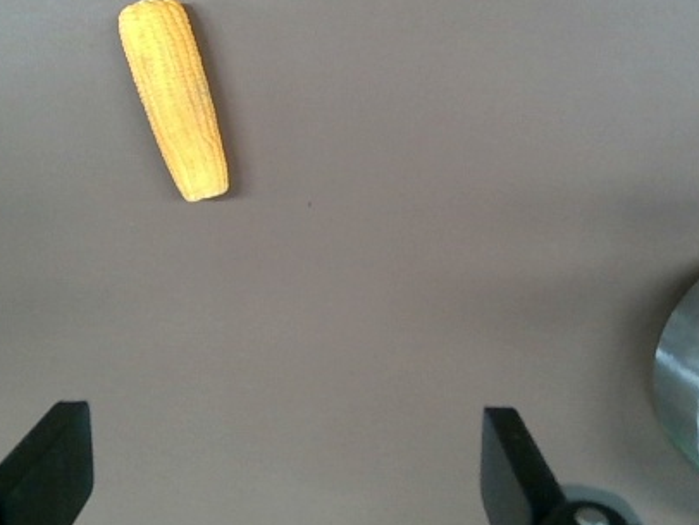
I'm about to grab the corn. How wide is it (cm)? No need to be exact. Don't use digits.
Five centimetres.

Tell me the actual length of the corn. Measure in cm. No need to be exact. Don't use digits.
Fifteen centimetres.

